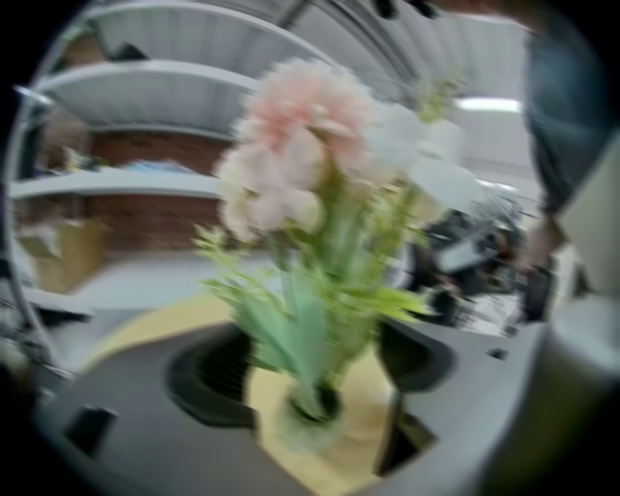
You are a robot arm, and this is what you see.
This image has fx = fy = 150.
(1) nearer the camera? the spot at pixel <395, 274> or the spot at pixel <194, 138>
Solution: The spot at pixel <194, 138>.
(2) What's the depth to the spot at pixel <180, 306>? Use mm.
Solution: 269 mm.
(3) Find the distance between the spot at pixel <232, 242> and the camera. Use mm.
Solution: 1085 mm.
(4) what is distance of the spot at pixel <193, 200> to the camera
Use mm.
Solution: 832 mm.
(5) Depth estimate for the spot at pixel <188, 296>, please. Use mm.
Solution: 427 mm.
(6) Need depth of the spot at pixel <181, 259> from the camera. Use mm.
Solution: 706 mm.
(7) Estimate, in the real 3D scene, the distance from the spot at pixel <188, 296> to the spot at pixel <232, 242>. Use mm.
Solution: 715 mm.
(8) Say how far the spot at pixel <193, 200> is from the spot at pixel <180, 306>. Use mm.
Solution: 894 mm.
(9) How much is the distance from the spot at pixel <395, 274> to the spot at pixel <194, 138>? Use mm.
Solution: 2417 mm.
